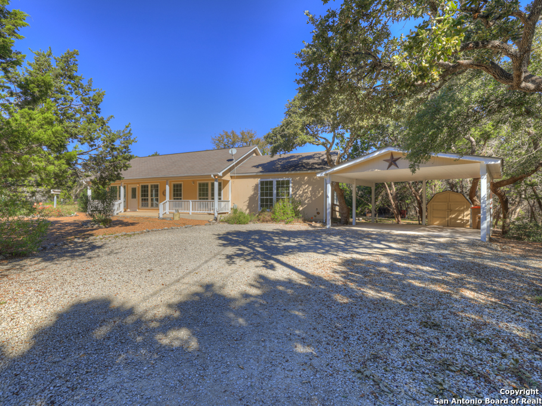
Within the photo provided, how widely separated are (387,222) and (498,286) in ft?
43.0

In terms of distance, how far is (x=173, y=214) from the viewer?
55.6ft

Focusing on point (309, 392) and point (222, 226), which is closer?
point (309, 392)

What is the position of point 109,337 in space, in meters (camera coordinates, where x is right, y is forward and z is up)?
(-1.89, 2.96, -1.57)

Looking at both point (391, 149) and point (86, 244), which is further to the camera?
point (391, 149)

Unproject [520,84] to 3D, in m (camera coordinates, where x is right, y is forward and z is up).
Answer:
(4.75, 5.23, 2.26)

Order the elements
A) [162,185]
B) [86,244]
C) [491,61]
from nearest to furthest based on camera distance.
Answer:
[491,61] < [86,244] < [162,185]

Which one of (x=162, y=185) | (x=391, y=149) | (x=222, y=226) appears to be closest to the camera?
(x=391, y=149)

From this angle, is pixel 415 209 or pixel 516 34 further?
pixel 415 209

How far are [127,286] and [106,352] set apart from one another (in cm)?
201

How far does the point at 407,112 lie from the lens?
442 inches

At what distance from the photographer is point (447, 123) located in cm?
771

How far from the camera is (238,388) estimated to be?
7.49 ft

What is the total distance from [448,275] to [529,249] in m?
5.51

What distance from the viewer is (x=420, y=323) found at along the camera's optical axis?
3.45 metres

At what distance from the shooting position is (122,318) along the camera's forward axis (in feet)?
11.1

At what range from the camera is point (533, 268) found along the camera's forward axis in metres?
6.15

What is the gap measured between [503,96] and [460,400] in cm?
810

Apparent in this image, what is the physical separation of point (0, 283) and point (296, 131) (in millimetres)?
13437

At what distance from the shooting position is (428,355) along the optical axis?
2.82 metres

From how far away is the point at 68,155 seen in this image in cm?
506

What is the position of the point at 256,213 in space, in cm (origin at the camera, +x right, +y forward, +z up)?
(-99, 1724, -71)

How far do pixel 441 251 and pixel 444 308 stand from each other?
4.84 m
